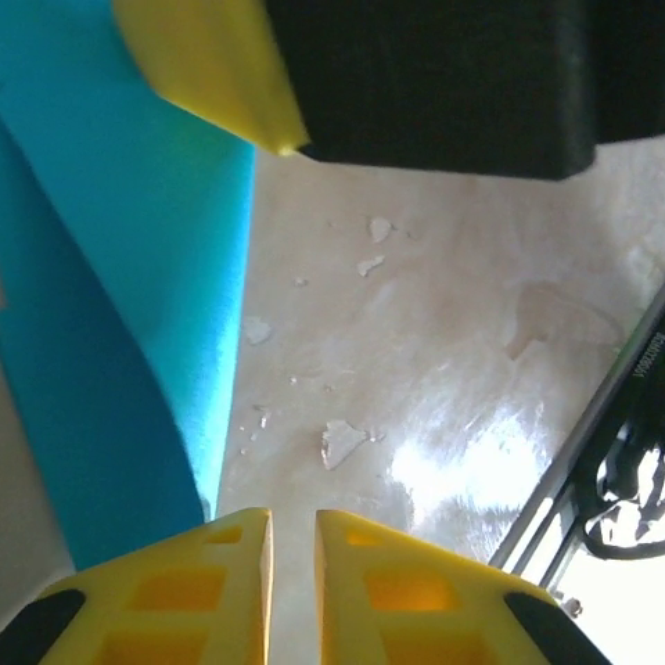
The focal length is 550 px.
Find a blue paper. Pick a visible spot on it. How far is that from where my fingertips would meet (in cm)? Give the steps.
Where the fingertips would meet: pixel (294, 536), depth ≈ 9.4 cm
Blue paper: pixel (115, 398), depth ≈ 9.9 cm
Forward = object depth − fingertip depth = 9.9 − 9.4 = 0.5 cm
Right of the fingertips ≈ -3.3 cm
Down from the fingertips ≈ -2.3 cm
Distance = √(forward² + right² + down²) = √(0.5² + (-3.3)² + (-2.3)²) = 4.1 cm
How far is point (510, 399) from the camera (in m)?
0.210
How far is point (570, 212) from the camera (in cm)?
22.5
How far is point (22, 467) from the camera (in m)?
0.092
